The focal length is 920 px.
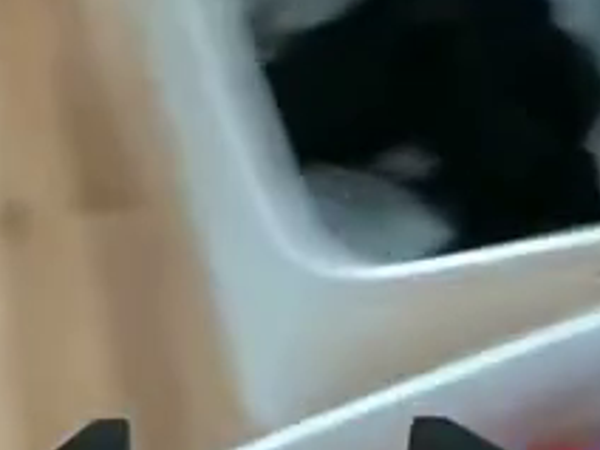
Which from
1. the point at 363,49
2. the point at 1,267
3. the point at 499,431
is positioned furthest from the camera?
the point at 1,267

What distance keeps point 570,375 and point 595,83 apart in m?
0.204

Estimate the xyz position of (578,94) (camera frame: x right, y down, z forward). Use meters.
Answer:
(0.115, -0.054, 0.411)

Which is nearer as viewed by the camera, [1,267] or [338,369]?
[338,369]

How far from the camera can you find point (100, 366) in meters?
0.435

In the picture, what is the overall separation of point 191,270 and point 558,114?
18.8 cm

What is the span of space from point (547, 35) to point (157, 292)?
21.4 centimetres

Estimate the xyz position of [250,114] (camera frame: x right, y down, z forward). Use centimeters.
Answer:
(-1.4, -3.0, 25.3)

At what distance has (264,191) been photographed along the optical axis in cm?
24.3

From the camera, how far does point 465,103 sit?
387 mm

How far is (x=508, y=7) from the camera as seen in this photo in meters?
0.404

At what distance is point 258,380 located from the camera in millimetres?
396

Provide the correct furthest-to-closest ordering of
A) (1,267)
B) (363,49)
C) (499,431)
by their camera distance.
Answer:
(1,267) → (363,49) → (499,431)

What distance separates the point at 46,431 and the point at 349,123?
0.645ft

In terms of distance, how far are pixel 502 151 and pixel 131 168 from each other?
20.2cm

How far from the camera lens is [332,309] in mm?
243

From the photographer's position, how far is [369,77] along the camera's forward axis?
1.282 feet

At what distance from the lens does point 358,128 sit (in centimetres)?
39.4

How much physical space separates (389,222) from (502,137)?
0.186 feet

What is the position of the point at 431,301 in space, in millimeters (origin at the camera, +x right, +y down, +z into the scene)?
(34, 20, 247)

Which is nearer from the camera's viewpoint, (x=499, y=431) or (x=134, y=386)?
(x=499, y=431)

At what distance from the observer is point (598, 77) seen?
418 millimetres
